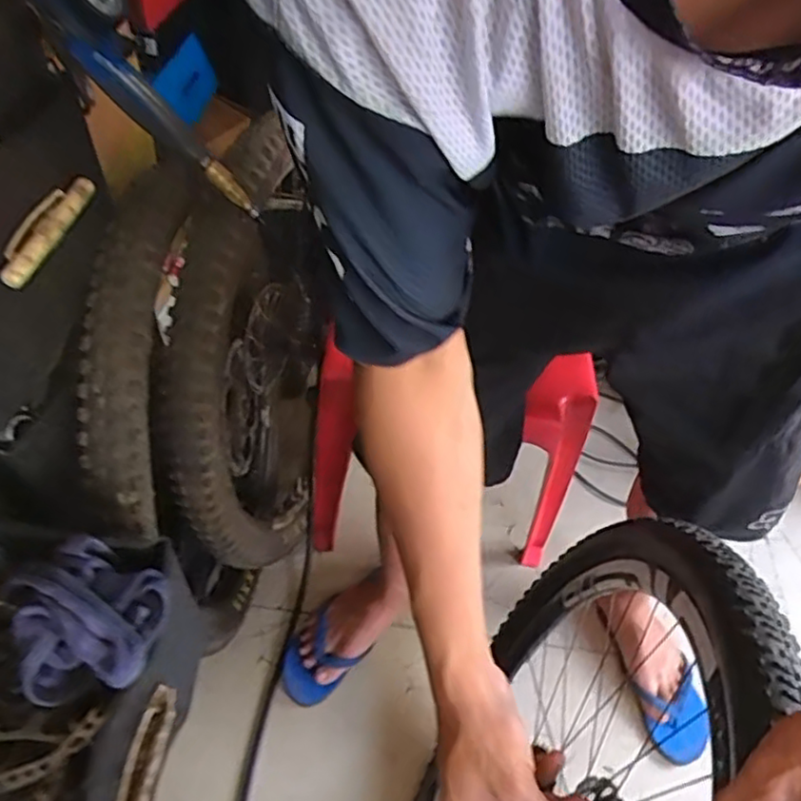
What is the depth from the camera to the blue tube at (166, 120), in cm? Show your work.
Edges: (78, 38), (256, 217)
Physical size across the line of sight ≈ 25.2 cm
Size in pixels = √((256 - 78)² + (217 - 38)²) = 252 px
Focal length ≈ 660 px
Distance from the camera = focal length · physical size / size in pixels = 660 · 25.2 / 252 = 66.0 cm
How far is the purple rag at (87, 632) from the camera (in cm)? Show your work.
Edges: (73, 536), (72, 700)
Physical size across the line of sight ≈ 13.2 cm
Size in pixels = √((73 - 72)² + (700 - 536)²) = 164 px
Distance from the camera = focal length · physical size / size in pixels = 660 · 13.2 / 164 = 53.1 cm
